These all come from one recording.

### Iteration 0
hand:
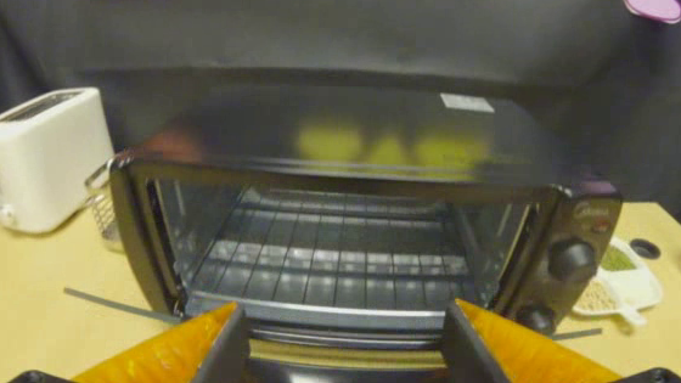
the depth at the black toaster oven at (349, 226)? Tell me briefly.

Somewhere near 419 mm.

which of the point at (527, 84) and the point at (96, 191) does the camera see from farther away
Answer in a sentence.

The point at (527, 84) is more distant.

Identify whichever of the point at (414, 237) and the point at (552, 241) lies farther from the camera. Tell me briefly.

Probably the point at (414, 237).

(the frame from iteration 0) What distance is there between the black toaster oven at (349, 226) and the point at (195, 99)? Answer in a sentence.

I get 370 mm.


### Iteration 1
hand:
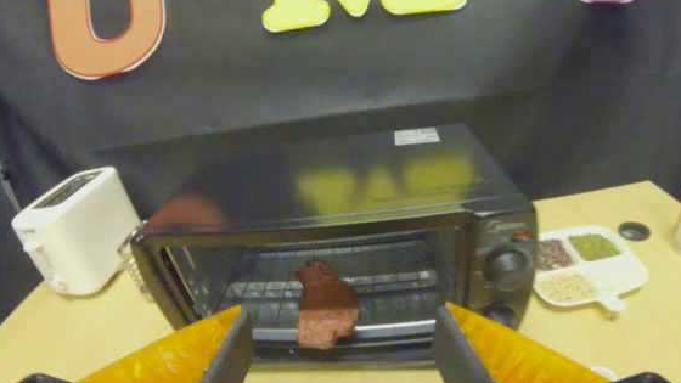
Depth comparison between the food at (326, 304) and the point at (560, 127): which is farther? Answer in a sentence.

It's the point at (560, 127).

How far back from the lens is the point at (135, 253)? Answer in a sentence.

The depth is 310 mm.

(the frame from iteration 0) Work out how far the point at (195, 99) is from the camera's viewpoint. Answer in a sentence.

Its depth is about 592 mm.


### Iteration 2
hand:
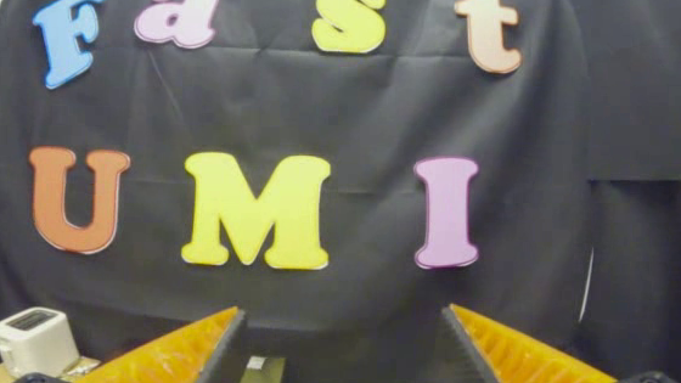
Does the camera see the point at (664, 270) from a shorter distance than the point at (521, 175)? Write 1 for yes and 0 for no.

1

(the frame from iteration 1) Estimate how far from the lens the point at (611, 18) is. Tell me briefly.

Looks like 541 mm.

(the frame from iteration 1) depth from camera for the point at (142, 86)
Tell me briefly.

637 mm, roughly.

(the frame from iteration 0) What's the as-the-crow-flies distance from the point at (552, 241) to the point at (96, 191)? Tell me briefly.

Around 455 mm.

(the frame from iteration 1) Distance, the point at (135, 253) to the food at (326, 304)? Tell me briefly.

Somewhere around 188 mm.

